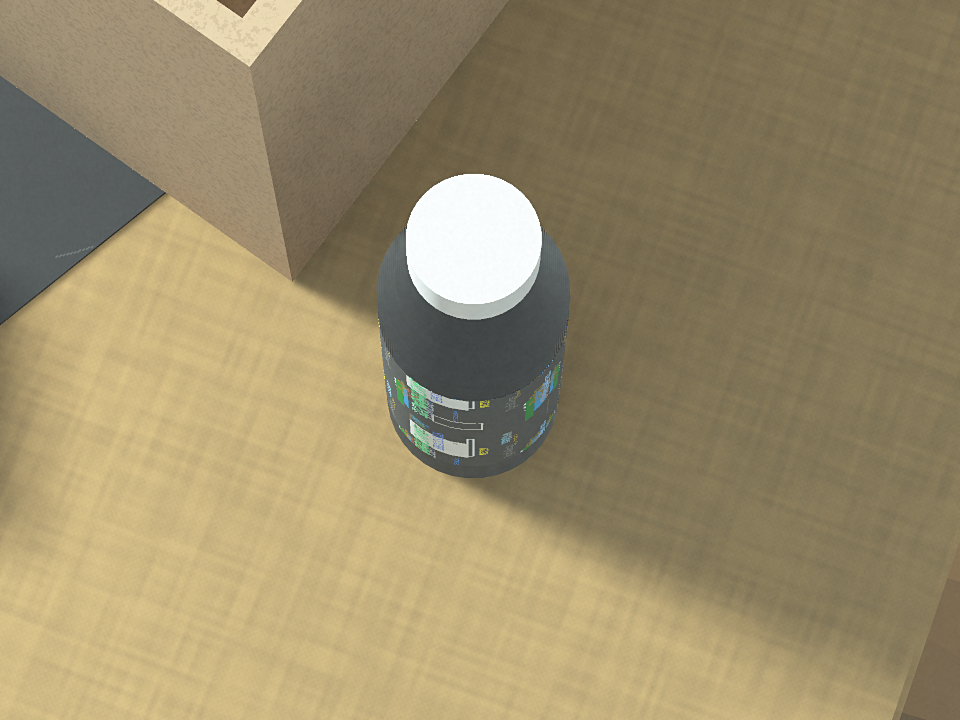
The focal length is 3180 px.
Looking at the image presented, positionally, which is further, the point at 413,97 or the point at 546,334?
the point at 413,97

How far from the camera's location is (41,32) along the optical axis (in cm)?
78.5

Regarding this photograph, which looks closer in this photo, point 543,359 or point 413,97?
point 543,359

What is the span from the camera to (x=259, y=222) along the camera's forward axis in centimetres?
81.1

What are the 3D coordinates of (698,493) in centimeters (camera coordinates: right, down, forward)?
(5.7, 3.5, 83.6)

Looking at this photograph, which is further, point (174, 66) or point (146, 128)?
point (146, 128)

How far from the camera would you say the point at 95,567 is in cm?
83.0

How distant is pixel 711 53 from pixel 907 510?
0.136 meters

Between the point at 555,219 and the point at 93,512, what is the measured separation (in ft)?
0.478

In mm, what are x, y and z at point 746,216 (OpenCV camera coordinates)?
(72, -39, 855)

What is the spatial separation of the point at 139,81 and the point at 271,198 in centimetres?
4.4

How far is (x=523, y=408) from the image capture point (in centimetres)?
77.5

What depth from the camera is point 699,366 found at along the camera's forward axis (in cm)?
84.4

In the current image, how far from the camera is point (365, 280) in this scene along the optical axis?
85.0 cm

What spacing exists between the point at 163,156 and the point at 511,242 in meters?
0.148

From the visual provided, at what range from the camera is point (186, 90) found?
2.425 ft

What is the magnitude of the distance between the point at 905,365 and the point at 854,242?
0.036 m

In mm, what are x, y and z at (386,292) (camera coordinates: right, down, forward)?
(-22, -16, 737)

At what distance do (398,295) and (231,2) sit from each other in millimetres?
166

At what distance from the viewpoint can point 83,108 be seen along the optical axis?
83.0 cm

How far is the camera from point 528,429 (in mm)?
802
